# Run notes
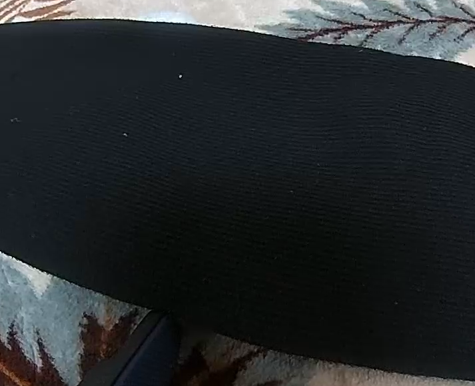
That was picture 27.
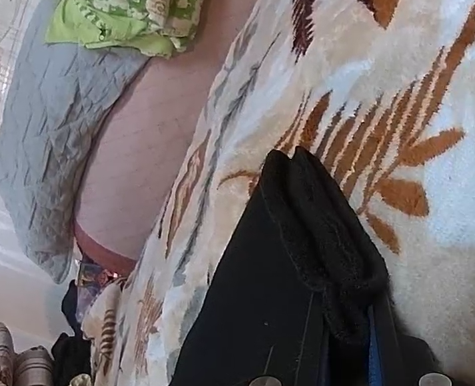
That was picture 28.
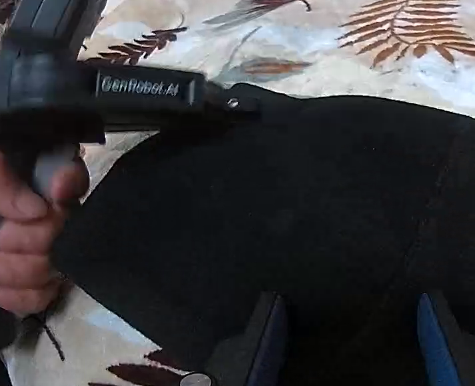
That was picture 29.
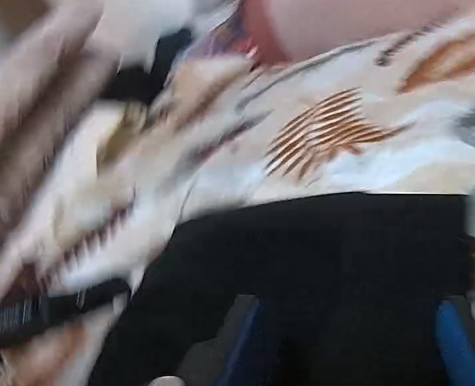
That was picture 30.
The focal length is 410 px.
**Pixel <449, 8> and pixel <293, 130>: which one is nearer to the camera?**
Pixel <293, 130>

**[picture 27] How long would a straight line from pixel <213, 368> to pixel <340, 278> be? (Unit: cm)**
4.2 centimeters

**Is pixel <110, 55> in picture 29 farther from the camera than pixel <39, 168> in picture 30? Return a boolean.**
False

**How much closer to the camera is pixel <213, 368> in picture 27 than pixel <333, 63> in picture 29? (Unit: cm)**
18.4 centimeters

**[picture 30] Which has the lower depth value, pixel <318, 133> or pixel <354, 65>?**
Pixel <318, 133>

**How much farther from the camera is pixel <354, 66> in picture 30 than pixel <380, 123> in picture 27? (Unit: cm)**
36.2 centimeters

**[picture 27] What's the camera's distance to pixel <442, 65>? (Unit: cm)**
14.1 centimeters

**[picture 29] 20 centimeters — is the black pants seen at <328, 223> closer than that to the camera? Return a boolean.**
True

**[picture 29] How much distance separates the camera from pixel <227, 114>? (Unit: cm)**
18.9 centimeters

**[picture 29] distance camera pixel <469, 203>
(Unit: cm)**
12.4 centimeters

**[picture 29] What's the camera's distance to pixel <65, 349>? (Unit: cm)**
19.2 centimeters

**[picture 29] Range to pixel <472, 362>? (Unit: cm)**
7.4 centimeters

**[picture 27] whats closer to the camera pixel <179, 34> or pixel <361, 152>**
Pixel <361, 152>

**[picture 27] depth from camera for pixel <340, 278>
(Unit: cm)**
10.4 centimeters

